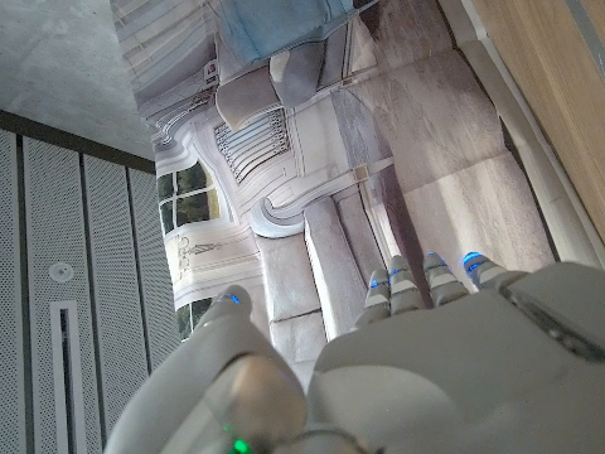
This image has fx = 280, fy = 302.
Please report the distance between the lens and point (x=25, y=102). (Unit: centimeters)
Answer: About 120.2 centimeters.
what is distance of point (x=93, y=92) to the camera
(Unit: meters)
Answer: About 1.221 meters.
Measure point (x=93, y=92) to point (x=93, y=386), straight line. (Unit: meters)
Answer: About 1.046 meters.
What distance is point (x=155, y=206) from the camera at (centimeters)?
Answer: About 162.7 centimeters.
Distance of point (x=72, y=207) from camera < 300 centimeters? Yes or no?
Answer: Yes.
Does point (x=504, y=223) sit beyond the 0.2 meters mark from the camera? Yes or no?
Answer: Yes.
